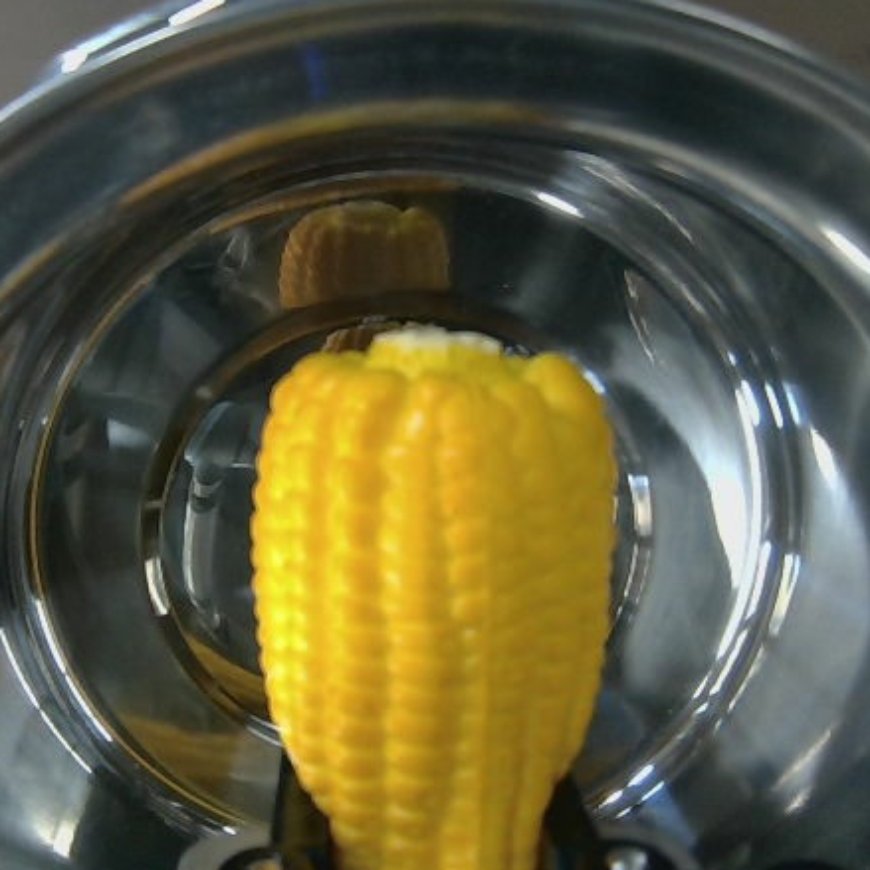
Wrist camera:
Distance from the claw tips to the corn at [433, 536] is estimated at 0.067 m.
